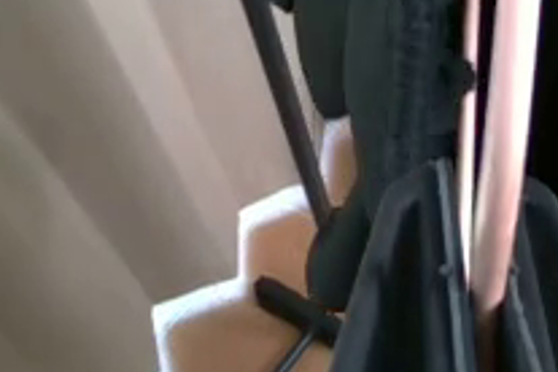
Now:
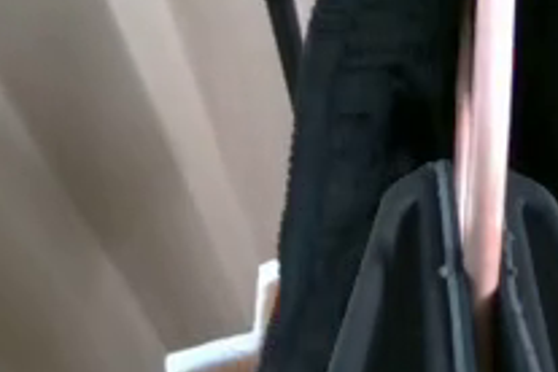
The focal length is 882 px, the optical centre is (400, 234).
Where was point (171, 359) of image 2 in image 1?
[157, 310]
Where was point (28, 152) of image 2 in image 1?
out of view
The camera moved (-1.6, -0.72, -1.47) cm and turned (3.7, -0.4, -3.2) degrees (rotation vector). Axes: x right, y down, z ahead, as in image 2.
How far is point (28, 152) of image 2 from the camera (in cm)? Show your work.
In image 1: out of view, so can't triangulate
Depth by eye ≈ 91.0 cm
